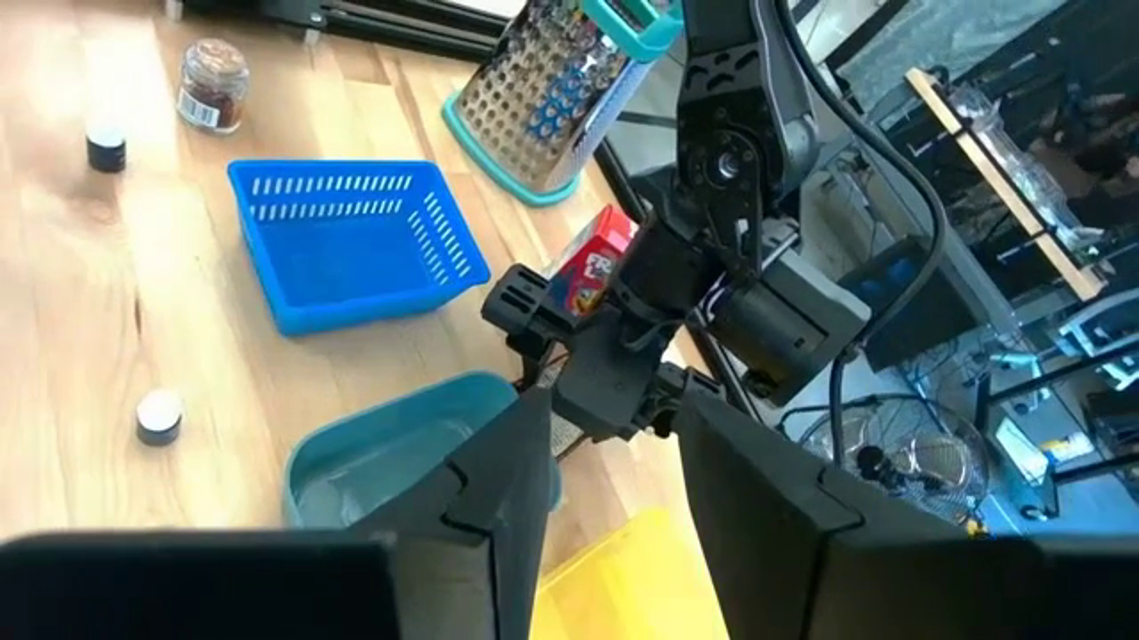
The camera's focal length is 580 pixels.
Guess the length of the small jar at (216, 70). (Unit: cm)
approximately 6.3 centimeters

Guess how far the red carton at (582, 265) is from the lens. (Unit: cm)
approximately 44.8 centimeters

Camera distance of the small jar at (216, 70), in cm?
approximately 38.9 centimeters

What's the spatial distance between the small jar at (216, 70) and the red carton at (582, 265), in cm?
approximately 28.8 centimeters

